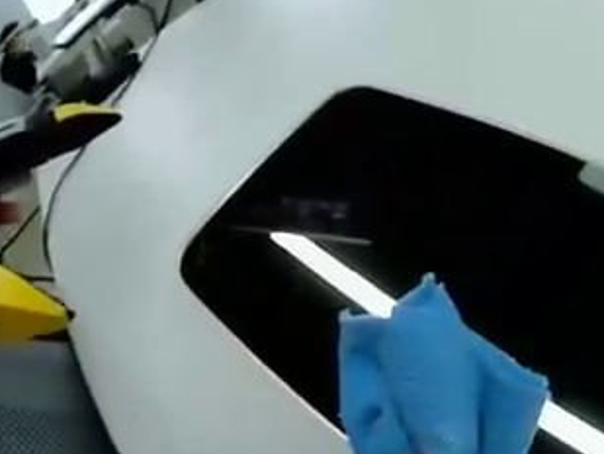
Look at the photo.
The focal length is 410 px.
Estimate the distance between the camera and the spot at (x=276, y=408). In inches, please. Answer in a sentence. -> It's 6.4 in away.
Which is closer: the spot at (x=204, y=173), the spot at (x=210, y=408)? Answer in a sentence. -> It looks like the spot at (x=210, y=408) is nearer.
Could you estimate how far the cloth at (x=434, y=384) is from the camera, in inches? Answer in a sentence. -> The cloth at (x=434, y=384) sits about 4.4 in away.
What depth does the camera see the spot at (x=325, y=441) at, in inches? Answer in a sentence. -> Its depth is about 5.8 in.
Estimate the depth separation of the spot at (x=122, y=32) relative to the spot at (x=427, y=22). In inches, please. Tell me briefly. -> 119.3 in.
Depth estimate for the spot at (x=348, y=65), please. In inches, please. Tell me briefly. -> 11.7 in.
